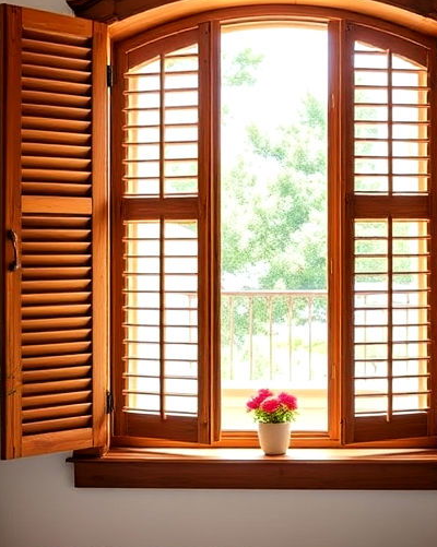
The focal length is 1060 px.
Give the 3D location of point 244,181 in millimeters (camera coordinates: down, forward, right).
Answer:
(-605, 6977, 170)

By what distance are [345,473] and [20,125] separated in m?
1.83

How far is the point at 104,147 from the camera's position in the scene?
4264mm

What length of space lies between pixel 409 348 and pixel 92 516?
1.45 meters

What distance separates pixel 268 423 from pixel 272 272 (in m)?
2.83

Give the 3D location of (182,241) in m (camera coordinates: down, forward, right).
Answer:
(-0.13, 4.34, -0.14)

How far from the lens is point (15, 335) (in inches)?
158

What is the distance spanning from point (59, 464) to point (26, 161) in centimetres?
123

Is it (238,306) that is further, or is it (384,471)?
(238,306)

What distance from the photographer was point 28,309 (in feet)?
13.3

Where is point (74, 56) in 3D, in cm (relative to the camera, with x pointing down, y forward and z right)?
(-84, 416, -56)

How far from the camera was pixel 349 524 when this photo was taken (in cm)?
414

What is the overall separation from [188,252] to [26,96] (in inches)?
35.0

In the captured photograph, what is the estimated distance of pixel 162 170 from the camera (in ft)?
14.3

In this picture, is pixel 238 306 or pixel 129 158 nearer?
pixel 129 158

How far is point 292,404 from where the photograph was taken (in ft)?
13.9

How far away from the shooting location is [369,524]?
4.13m

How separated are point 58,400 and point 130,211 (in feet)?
2.78

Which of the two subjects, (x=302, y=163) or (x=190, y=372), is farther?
(x=302, y=163)

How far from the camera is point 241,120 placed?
6801mm

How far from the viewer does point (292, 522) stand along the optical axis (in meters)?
4.17
